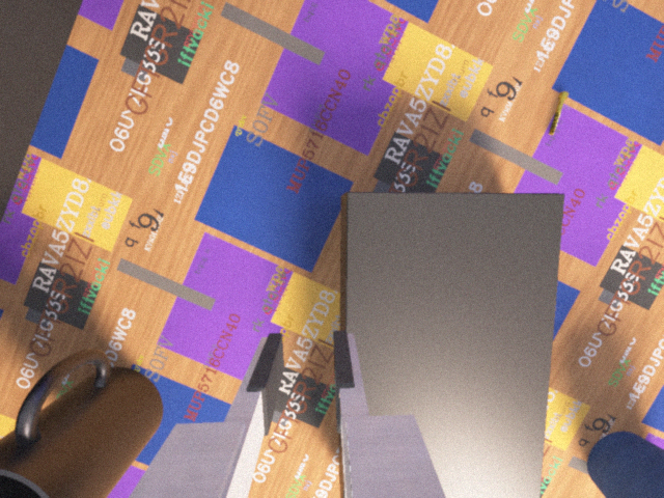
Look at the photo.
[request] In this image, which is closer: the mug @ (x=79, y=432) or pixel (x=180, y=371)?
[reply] mug @ (x=79, y=432)
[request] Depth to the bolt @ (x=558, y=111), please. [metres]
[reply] 0.267
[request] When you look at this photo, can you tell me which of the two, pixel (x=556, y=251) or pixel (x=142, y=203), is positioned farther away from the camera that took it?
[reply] pixel (x=142, y=203)
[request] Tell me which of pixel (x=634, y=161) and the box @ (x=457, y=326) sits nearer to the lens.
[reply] box @ (x=457, y=326)
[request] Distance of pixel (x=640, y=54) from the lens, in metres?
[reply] 0.269
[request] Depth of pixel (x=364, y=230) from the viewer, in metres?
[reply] 0.210
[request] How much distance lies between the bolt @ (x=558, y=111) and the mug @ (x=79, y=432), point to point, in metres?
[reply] 0.404
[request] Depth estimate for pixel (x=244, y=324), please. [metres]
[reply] 0.284
